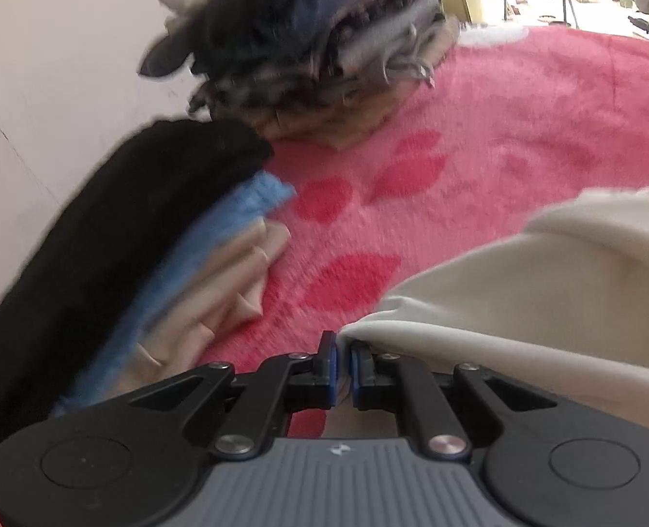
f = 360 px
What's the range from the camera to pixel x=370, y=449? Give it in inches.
2.4 in
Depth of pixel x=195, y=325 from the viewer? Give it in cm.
18.9 cm
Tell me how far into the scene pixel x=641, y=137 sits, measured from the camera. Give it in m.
0.180 m
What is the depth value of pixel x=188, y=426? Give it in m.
0.067 m
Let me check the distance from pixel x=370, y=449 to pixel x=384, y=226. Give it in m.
0.182 m
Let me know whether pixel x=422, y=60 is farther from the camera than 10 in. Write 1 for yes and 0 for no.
1
